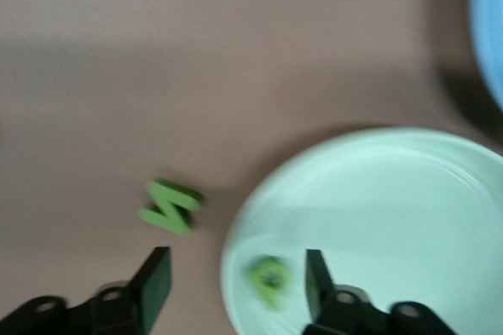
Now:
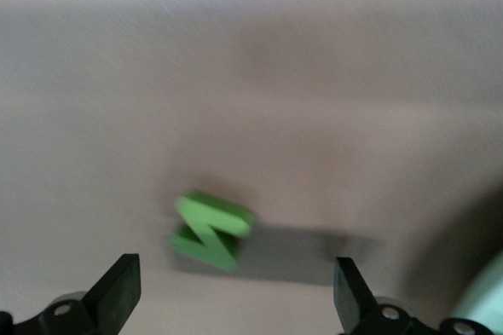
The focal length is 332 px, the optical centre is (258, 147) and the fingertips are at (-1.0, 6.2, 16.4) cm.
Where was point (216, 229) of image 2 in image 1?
[175, 205]
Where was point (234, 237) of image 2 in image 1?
[187, 210]
